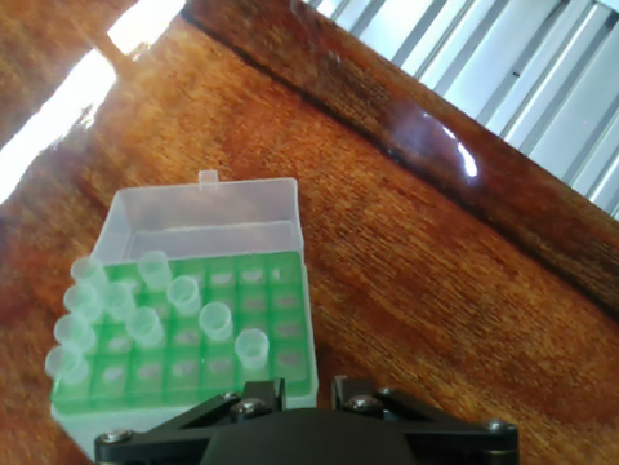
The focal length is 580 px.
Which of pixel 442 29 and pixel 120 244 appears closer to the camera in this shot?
pixel 120 244

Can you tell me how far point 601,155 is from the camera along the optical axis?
45.0 cm

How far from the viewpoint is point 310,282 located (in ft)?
1.422

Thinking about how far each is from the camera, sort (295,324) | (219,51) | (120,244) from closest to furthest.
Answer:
(295,324) < (120,244) < (219,51)

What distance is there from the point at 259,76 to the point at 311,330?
0.746 feet

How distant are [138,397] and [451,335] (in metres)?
0.241

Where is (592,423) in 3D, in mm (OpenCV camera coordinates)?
(208, 140, 429)

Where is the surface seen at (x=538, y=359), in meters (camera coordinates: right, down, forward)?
(0.170, 0.094, 0.432)

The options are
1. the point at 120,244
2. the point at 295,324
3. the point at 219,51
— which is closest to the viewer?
the point at 295,324

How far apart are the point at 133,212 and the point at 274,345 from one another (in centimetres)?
19.3

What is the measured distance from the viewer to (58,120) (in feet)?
1.446

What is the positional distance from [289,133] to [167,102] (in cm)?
9.6

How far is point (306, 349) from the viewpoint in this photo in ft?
0.962

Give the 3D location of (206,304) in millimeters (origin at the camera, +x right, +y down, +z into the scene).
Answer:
(-54, 38, 308)

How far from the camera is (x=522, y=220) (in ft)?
1.450

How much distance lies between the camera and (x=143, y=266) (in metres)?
0.312

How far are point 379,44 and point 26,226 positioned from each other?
0.299 meters

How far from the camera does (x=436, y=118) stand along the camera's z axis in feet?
1.472

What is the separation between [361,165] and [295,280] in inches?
6.08

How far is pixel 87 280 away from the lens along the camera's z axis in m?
0.304

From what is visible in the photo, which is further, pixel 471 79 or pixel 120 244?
pixel 471 79

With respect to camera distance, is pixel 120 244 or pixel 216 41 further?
pixel 216 41

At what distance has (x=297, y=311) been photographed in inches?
12.02
